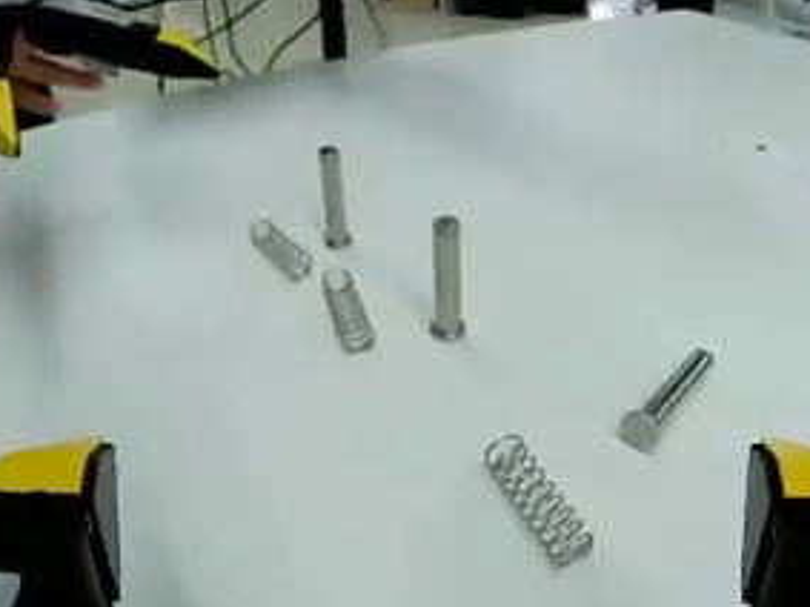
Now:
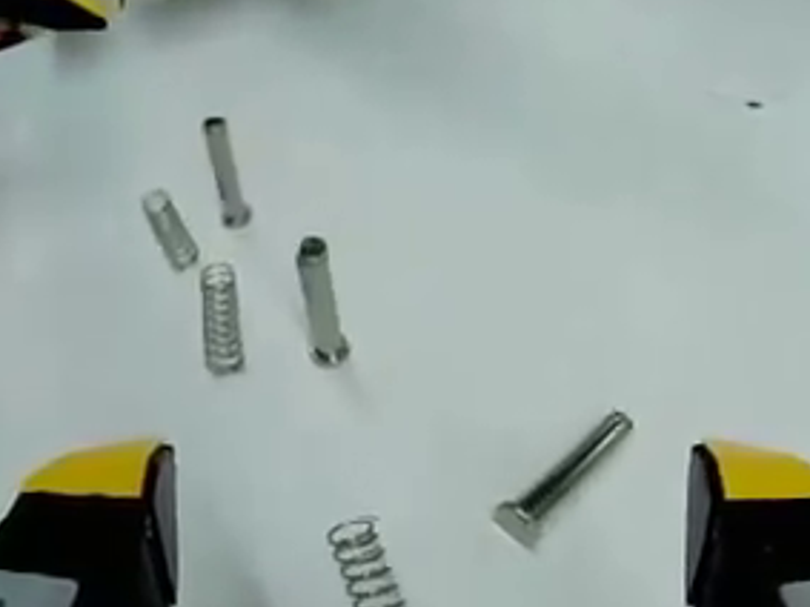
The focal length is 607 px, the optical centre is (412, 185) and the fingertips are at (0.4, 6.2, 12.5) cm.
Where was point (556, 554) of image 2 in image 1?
[669, 458]
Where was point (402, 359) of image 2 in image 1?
[509, 332]
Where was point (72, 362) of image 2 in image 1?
[200, 354]
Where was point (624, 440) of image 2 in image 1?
[706, 372]
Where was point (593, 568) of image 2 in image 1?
[701, 468]
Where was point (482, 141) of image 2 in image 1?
[538, 181]
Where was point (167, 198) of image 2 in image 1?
[272, 226]
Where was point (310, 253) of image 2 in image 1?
[444, 227]
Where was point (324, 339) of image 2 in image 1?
[445, 316]
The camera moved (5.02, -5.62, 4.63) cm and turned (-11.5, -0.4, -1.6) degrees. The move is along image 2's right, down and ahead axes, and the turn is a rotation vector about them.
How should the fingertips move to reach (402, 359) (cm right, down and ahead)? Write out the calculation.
In image 1: (509, 332)
Lens distortion: small
With the camera's turn undone = (509, 332) rotated by (11.5, 0.4, 1.6) degrees = (508, 210)
Parallax in y = 210 - 359 = -149 px
Pixels from centre = 210 - 185 = 25 px
Depth = (focal length * move down - pixels from centre * move ahead) / parallax = (607 * (-5.62) - 25 * 4.63) / (-149) = (-3411.34 - 115.75) / (-149) = -3527.09 / (-149) = 23.7 cm
Right of the camera: about -0.4 cm
Down from the camera: about 7.0 cm
Offset = (right, down, depth) - fingertips = (-0.4, 7.0, 23.7) - (0.4, 6.2, 12.5) = (-0.8, 0.8, 11.2) cm
Between the fingers? no
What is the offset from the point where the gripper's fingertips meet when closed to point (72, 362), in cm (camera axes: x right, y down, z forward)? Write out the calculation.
In image 1: (200, 354)
Lens distortion: too large to triangulate
Depth: about 22.8 cm
Right of the camera: about -14.9 cm
Down from the camera: about 7.8 cm
Offset = (right, down, depth) - fingertips = (-14.9, 7.8, 22.8) - (0.4, 6.2, 12.5) = (-15.3, 1.6, 10.3) cm
Between the fingers? no
